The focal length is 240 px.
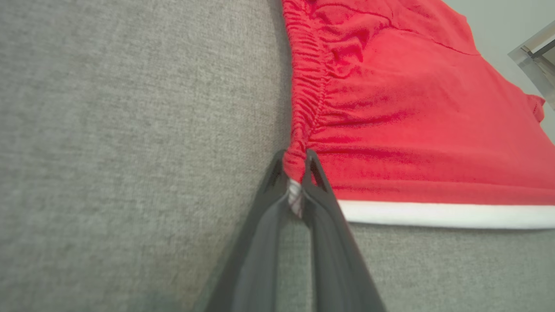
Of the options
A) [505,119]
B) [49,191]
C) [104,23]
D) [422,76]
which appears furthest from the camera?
[505,119]

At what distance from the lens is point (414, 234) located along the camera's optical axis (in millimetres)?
120

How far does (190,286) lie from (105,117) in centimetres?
6.2

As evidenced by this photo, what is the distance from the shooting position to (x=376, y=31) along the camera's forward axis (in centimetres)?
16.4

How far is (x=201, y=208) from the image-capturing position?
0.08 metres

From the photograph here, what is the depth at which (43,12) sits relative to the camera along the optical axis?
8.3 cm

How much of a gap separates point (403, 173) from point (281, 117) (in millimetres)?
75

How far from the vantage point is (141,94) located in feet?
0.29

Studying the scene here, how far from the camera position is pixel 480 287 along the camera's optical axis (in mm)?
129

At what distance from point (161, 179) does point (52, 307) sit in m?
0.04

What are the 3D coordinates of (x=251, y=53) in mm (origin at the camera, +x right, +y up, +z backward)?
(-13, 51, -115)

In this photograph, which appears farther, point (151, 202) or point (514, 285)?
point (514, 285)

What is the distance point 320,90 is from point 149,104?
0.08 metres

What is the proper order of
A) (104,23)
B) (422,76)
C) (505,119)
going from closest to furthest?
(104,23) → (422,76) → (505,119)

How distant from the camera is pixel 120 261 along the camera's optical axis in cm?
7.2

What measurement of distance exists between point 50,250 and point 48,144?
0.102 feet

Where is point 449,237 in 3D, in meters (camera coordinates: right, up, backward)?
(0.096, -0.046, -0.129)

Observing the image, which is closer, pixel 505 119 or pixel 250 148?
pixel 250 148

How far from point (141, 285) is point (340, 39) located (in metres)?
0.15

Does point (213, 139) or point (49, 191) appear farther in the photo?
point (213, 139)

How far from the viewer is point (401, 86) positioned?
0.466ft

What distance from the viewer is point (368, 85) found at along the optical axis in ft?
0.43

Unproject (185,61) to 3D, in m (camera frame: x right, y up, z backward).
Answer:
(-0.039, 0.040, -0.099)
